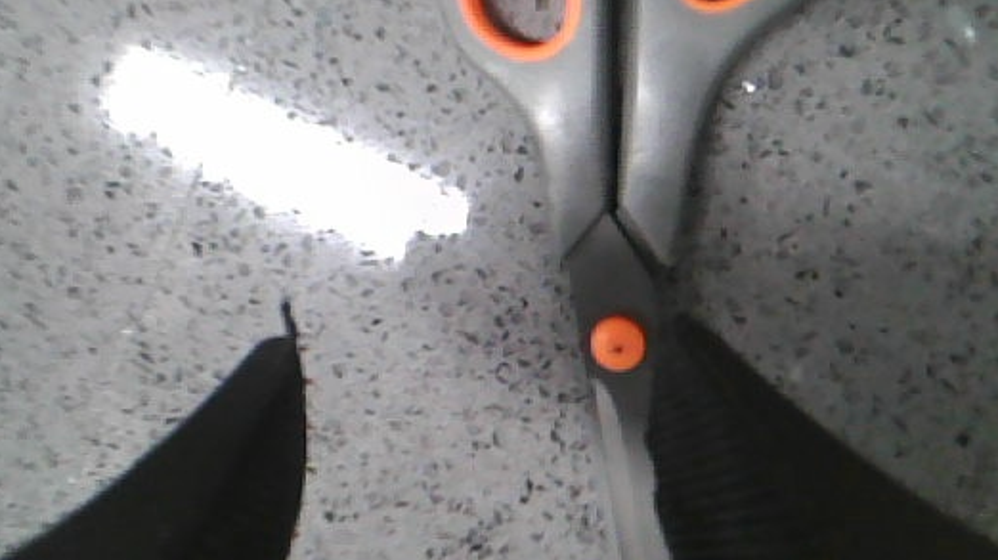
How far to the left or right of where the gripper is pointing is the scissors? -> Right: 31 millimetres
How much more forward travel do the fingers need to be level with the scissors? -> About 65 millimetres
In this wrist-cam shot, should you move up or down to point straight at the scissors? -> Up
